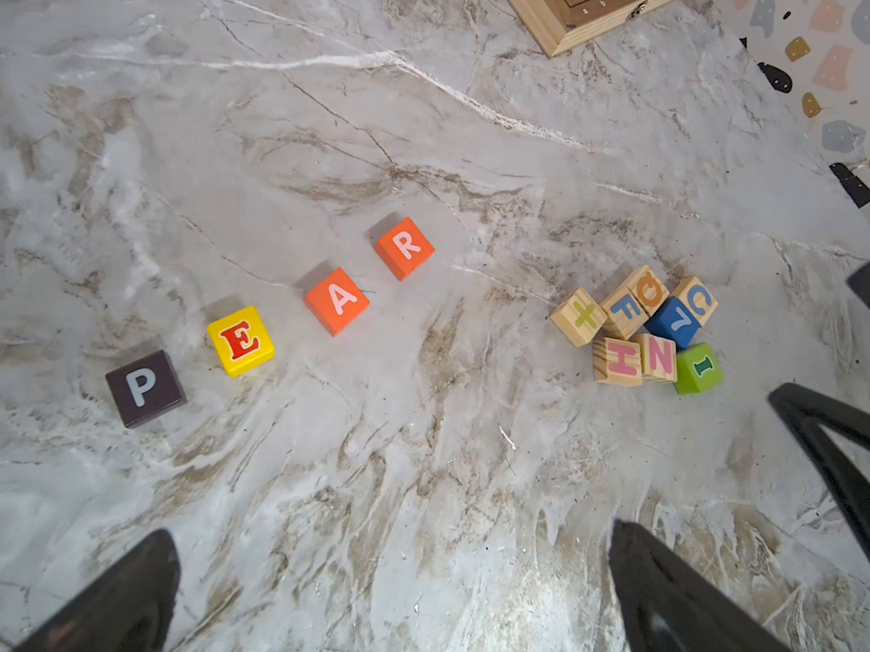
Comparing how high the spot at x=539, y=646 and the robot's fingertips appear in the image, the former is lower.
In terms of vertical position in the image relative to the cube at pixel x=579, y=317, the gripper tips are further down.
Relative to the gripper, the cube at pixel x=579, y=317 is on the right.
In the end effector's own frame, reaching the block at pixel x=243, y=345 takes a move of 8.6 cm left, 4.3 cm down and 14.7 cm forward.
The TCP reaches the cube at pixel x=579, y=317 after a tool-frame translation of 13.3 cm right, 6.5 cm down and 21.6 cm forward.
